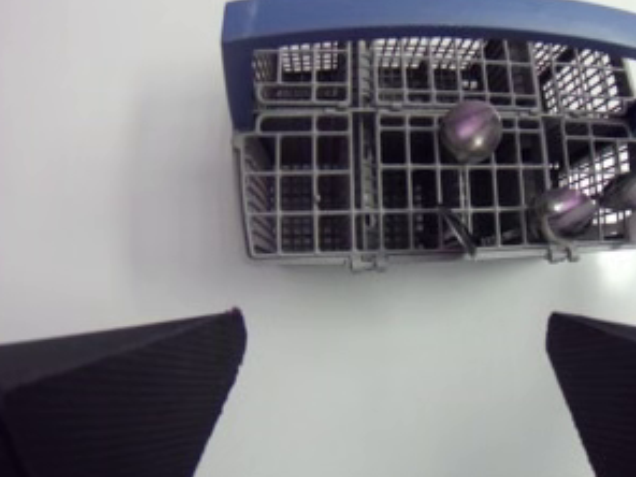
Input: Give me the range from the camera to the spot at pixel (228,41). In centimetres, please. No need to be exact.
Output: 14 cm
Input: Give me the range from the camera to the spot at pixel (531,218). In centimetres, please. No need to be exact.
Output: 22 cm
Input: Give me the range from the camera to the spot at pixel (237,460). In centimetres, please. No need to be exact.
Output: 33 cm
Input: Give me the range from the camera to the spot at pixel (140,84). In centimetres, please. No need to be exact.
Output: 36 cm
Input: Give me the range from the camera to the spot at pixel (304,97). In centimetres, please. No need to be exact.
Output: 23 cm
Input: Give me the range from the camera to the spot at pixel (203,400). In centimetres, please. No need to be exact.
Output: 9 cm
